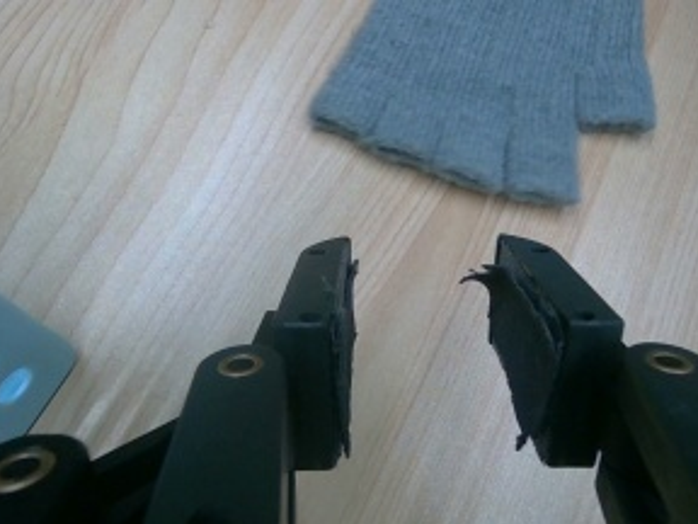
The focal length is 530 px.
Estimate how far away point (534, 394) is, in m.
0.09
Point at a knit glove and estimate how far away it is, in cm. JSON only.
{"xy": [464, 88], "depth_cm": 19.1}
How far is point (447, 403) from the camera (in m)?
0.15
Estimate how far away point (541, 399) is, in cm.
8.4
